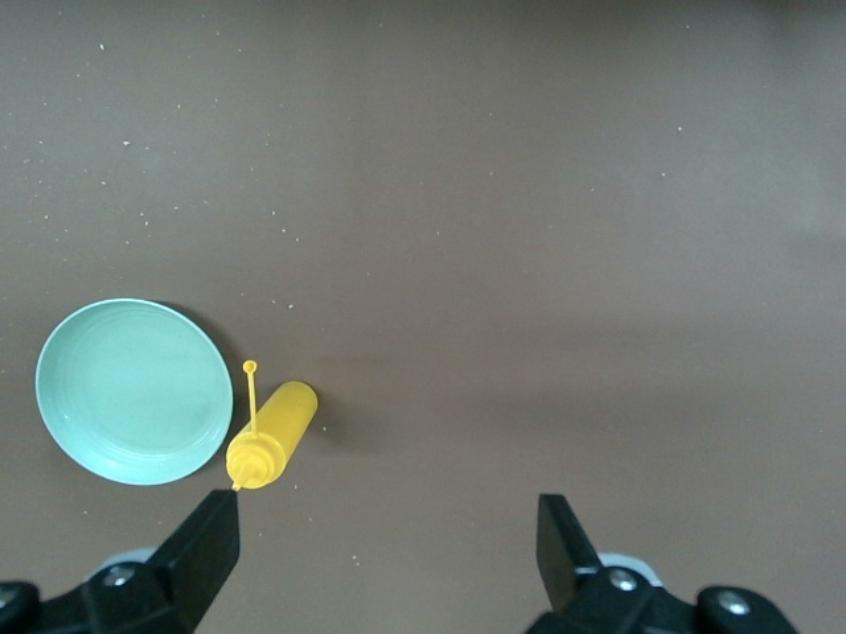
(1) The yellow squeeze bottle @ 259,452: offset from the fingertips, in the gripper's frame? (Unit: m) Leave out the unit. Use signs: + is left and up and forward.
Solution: [0.115, -0.069, 0.223]
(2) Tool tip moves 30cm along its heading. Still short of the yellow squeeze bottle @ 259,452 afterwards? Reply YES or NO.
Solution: NO
